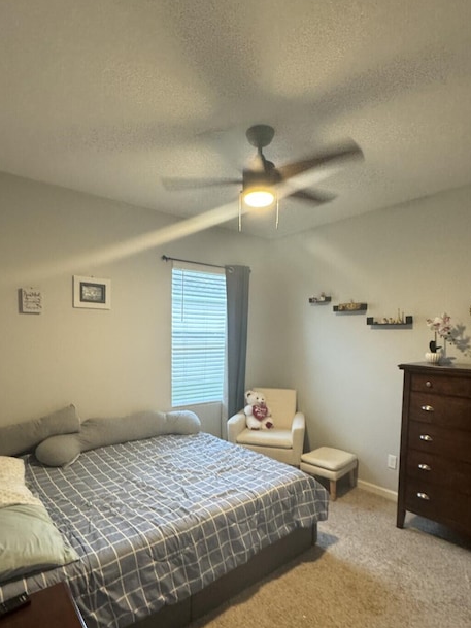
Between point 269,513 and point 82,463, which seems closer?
point 269,513

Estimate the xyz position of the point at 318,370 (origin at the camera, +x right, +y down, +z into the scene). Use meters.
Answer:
(0.90, 0.64, 3.83)

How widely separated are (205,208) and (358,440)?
2.68 metres

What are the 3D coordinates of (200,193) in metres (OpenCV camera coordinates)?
(-0.30, -0.96, 3.04)

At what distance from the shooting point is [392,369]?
3227 mm

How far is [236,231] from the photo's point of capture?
4123mm

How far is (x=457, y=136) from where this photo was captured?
226 centimetres

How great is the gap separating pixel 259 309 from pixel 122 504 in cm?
286

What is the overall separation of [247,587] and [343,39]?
8.83ft

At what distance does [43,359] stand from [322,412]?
2.77 metres

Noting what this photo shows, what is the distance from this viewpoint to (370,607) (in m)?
1.75

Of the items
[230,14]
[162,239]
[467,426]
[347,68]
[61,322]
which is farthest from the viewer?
[162,239]

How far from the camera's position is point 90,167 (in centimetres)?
259

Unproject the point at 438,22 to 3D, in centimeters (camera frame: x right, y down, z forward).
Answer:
(74, -105, 148)

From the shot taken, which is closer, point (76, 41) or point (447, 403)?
point (76, 41)

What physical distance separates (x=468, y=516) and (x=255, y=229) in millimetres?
3185

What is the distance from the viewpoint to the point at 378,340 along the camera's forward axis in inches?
132

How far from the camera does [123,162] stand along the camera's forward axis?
8.24 feet

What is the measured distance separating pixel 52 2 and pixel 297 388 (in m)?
3.60

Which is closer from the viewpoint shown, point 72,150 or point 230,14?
point 230,14

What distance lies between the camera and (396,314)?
324 cm

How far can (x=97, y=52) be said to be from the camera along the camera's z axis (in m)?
1.57

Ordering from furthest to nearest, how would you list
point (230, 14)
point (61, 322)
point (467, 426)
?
point (61, 322)
point (467, 426)
point (230, 14)
